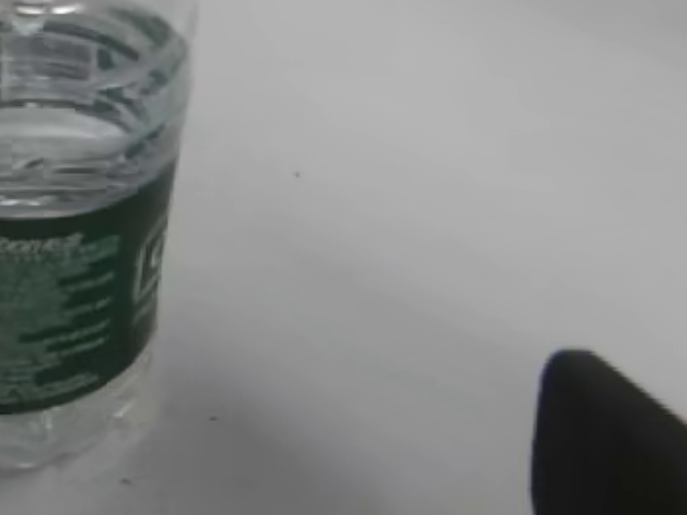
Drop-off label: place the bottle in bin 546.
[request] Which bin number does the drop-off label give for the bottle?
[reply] Bin 546
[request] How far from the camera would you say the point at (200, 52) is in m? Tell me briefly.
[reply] About 0.323 m from the camera.
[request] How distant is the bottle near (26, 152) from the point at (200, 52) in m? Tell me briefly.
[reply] ~0.175 m
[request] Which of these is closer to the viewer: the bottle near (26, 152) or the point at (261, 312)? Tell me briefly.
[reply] Closer: the bottle near (26, 152)
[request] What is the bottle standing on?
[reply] A plain white surface
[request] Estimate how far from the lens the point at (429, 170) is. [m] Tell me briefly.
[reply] Roughly 0.301 m from the viewpoint.
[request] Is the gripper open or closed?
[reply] It can't be told for sure, because only one dark fingertip seems to be in view.
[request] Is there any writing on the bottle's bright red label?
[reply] Yes, but the label is dark green, not red
